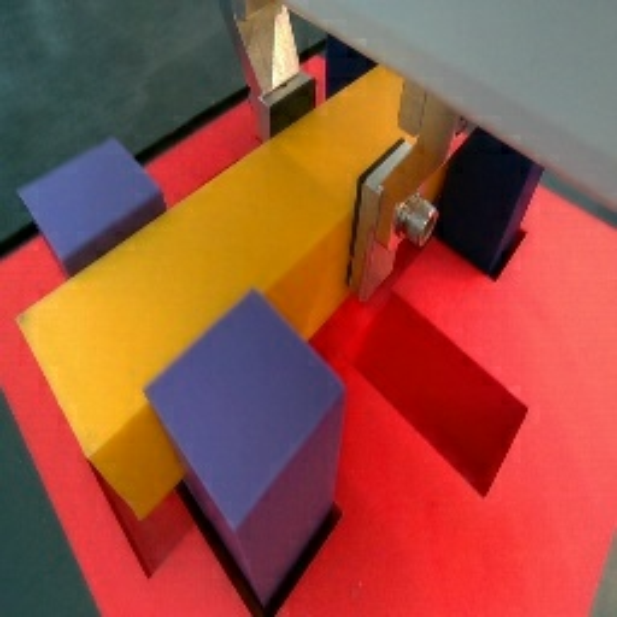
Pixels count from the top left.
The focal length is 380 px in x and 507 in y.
range to pixel (394, 348): 17.4 cm
pixel (401, 300) vs pixel (138, 39) nearer: pixel (401, 300)
depth at pixel (473, 497): 11.9 cm
